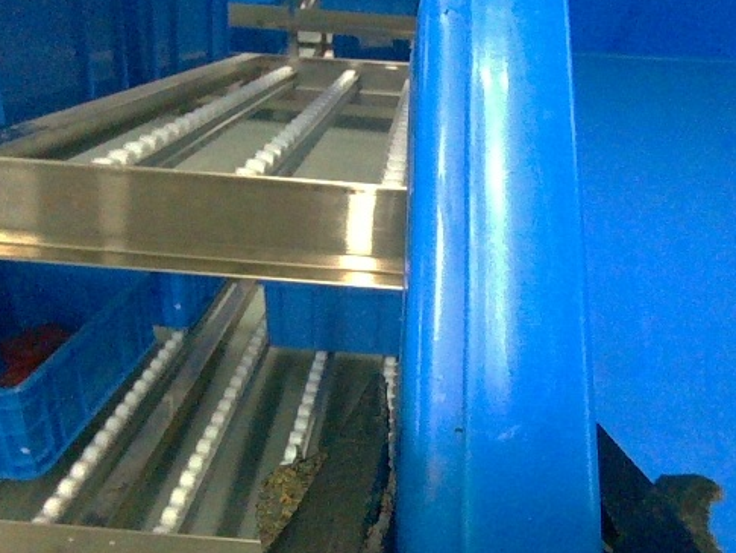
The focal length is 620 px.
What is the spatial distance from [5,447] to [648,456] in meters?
0.969

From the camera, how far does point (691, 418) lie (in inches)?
8.85

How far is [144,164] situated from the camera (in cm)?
71.0

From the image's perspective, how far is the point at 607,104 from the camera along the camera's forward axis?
0.261 m

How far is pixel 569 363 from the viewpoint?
0.070 meters

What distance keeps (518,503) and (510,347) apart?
1.7cm

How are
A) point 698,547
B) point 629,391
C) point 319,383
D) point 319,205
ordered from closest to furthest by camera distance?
point 698,547
point 629,391
point 319,205
point 319,383

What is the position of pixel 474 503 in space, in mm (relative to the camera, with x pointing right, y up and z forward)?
(12, -25, 67)

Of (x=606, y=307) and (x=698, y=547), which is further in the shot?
(x=606, y=307)

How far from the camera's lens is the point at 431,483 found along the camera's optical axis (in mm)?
75

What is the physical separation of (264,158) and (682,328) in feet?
1.838

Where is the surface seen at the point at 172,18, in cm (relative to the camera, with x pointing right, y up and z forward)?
(-32.5, 43.0, 103.4)

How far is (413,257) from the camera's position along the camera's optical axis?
0.283 feet

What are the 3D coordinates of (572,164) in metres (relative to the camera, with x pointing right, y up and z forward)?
(0.027, 0.015, 0.079)

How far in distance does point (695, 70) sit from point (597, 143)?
0.204 ft

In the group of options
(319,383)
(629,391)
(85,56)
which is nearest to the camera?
(629,391)

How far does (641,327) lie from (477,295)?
0.188 m

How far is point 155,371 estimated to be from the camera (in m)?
1.201

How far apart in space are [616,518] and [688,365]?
0.589 ft

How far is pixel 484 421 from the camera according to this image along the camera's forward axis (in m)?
0.069

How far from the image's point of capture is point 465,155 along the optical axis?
0.279 feet

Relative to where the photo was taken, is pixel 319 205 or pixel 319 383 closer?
pixel 319 205

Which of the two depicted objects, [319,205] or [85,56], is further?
[85,56]
